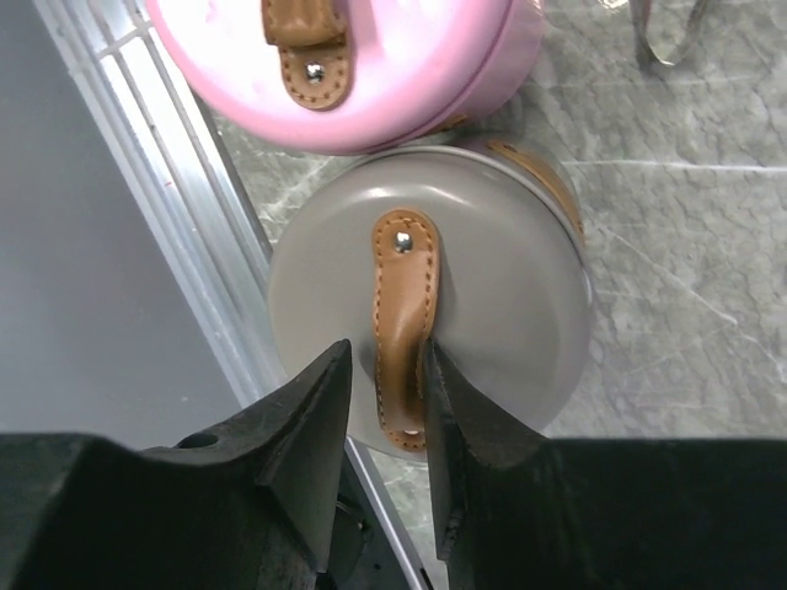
The picture puts the tan leather strap at <406, 240> at a depth of 13.3cm.
The range from the camera to the pink lunch box is 12.5cm.
The physical width of the tan leather strap at <406, 240> comes out to 1.6cm.
In this image, the depth of the pink lid is roughly 11.9cm.
